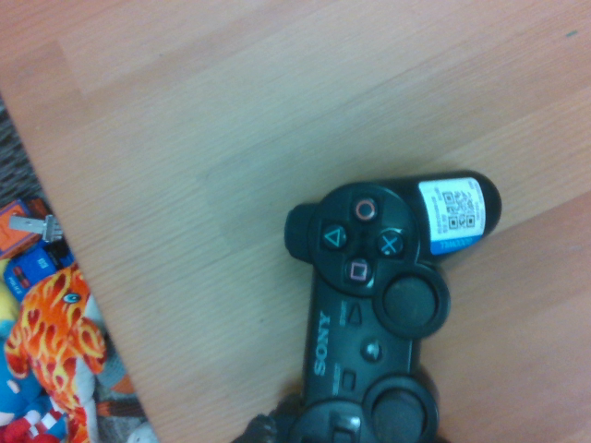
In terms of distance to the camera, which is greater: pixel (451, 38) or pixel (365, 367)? Pixel (451, 38).
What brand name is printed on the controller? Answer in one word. Sony
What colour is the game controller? The game controller is black.
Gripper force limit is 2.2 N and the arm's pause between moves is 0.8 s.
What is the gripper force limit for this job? The gripper force limit is 2.2 N.
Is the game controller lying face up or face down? Face up
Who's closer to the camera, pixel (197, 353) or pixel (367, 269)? Pixel (367, 269).
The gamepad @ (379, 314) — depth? Around 0.211 meters.
